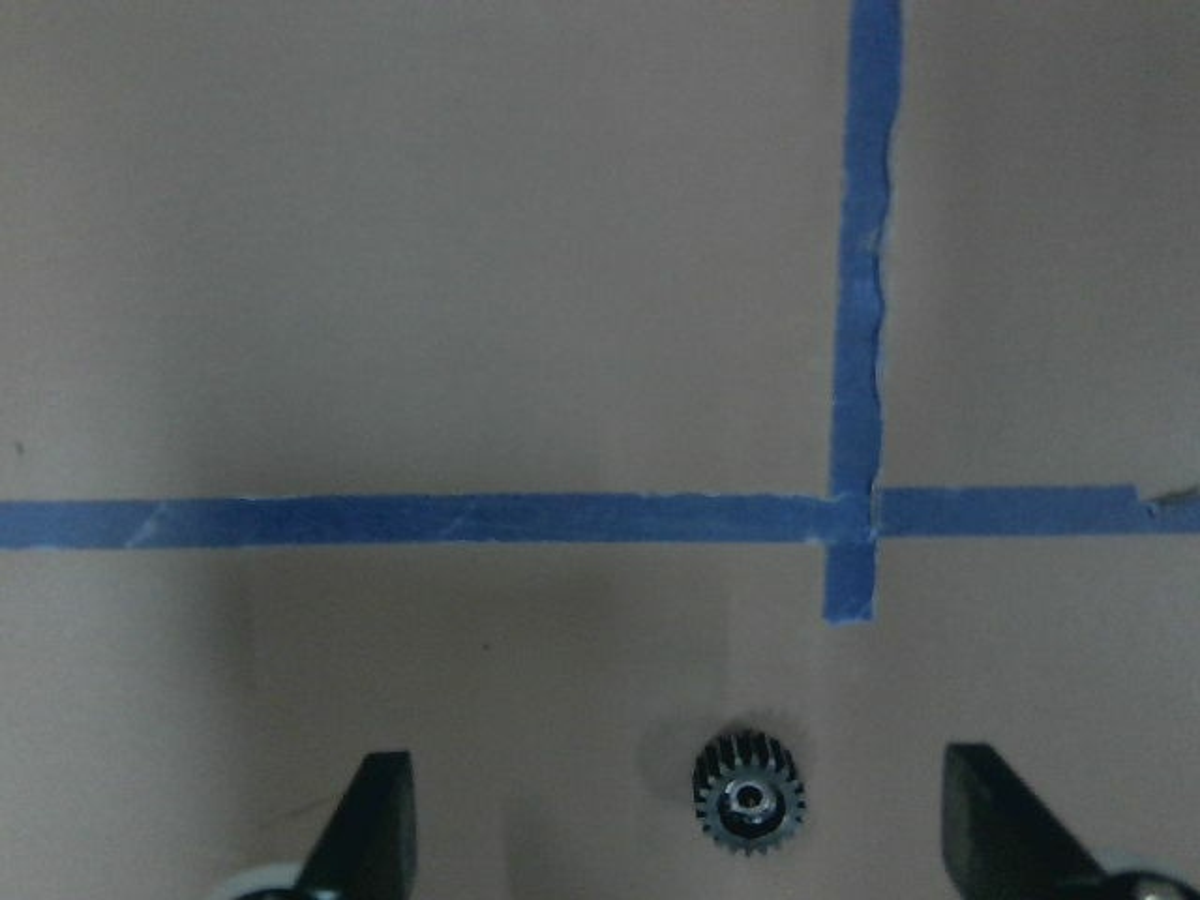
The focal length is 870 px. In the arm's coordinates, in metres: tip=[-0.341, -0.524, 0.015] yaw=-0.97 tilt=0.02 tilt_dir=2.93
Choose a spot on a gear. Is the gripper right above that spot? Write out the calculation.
Gear: at (750, 795)
Going straight down, the gripper lands at: (667, 722)
Offset right in the picture ≈ 0.016 m
Offset up in the picture ≈ -0.014 m
Picture right, in the arm's axes = (cos(yaw), sin(yaw)) = (cos(-0.97), sin(-0.97)) = (0.565, -0.825)
Picture up, in the arm's axes = (-sin(yaw), cos(yaw)) = (0.825, 0.565)
Move = offset right × picture right + offset up × picture up = 0.016 × (0.565, -0.825) + (-0.014) × (0.825, 0.565) = (-0.003, -0.021) m
Goal = tip + move = (-0.341, -0.524) + (-0.003, -0.021) = (-0.344, -0.545) m
Length of the move = √((-0.003)² + (-0.021)²) = 0.021 m
Lined up (within 0.02 m)? 0.021 ≥ 0.02, so no
